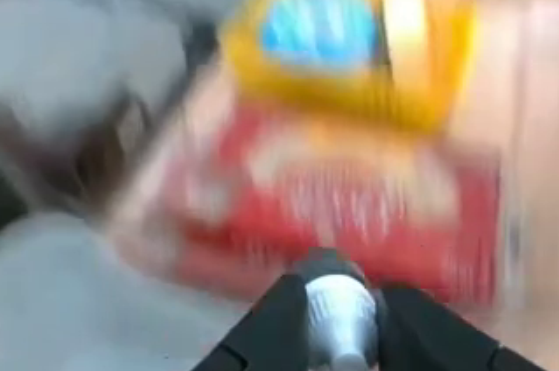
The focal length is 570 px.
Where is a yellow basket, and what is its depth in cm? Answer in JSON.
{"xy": [410, 104], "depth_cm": 33.5}
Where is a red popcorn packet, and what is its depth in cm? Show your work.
Location: (305, 181)
Edges: (160, 193), (498, 209)
Apparent size = sqrt((498 - 160)^2 + (209 - 193)^2) = 338 px
Real size: about 17.1 cm
Distance = focal length * real size / apparent size = 570 * 17.1 / 338 = 28.8 cm
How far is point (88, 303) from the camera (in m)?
0.253
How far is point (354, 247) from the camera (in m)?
0.262
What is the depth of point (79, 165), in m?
0.305
